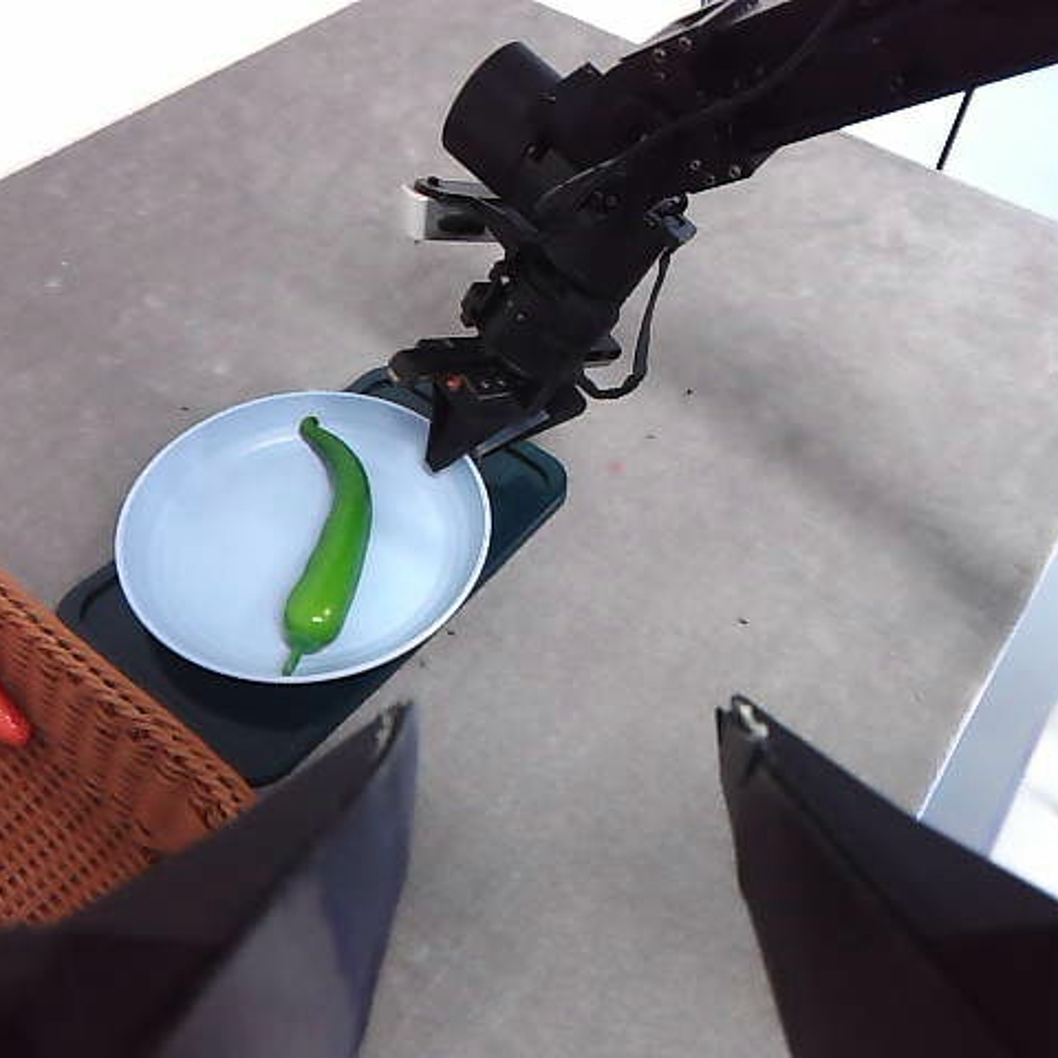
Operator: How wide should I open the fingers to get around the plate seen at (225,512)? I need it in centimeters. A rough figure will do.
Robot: around 20 cm
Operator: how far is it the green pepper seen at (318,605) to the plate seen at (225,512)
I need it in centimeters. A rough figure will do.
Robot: around 10 cm
